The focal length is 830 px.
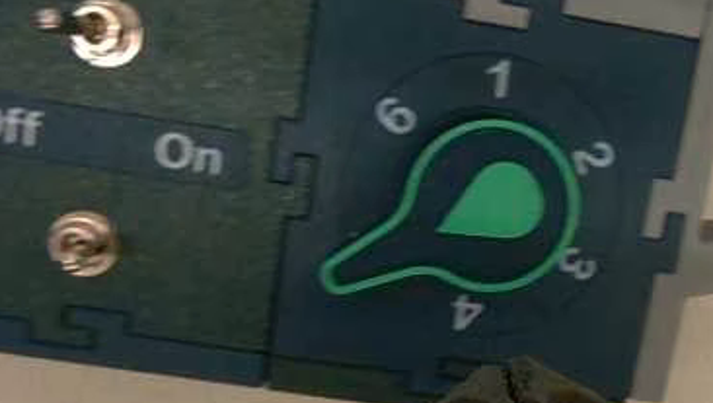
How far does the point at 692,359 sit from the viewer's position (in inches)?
12.02

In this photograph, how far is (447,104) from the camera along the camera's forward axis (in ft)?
0.632

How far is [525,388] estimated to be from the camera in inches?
4.70

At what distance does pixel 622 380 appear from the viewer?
0.200m
